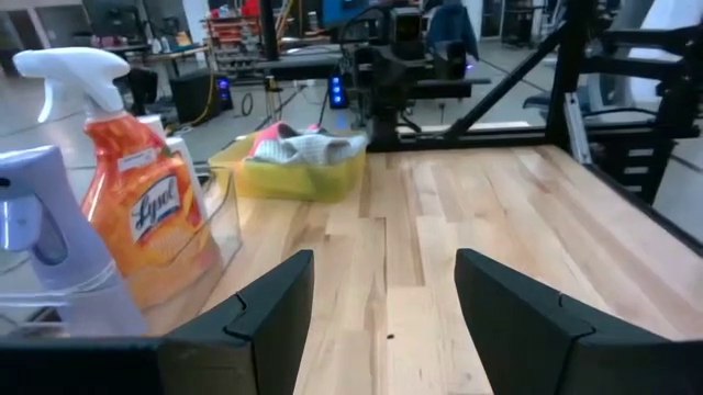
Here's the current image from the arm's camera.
<question>From where the camera sits, does the spot at (570, 36) lie nearer than the spot at (42, 258)? (yes/no)</question>
<answer>no</answer>
<question>Which has more distance from the camera: the spot at (606, 56) or the spot at (494, 243)?</question>
<answer>the spot at (606, 56)</answer>
<question>Which is farther away in this picture, the spot at (462, 193) or the spot at (626, 270)?</question>
<answer>the spot at (462, 193)</answer>
<question>Work out how far the spot at (494, 243) is from the spot at (606, 56). Give it in mm.</question>
<answer>569 mm</answer>
